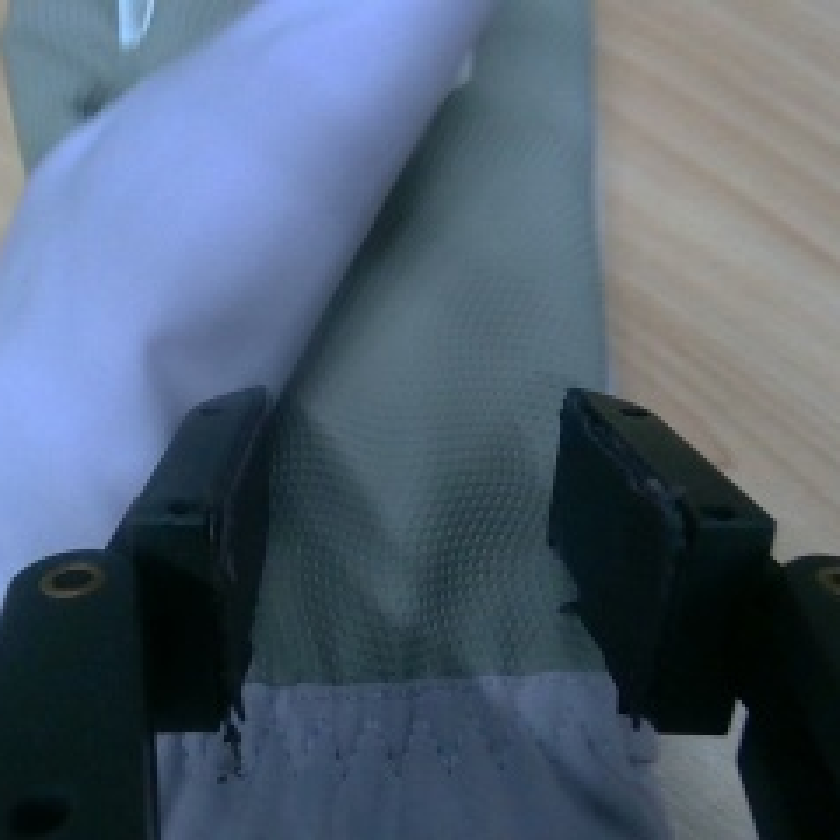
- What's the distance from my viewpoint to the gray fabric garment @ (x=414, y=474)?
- roughly 11.7 centimetres
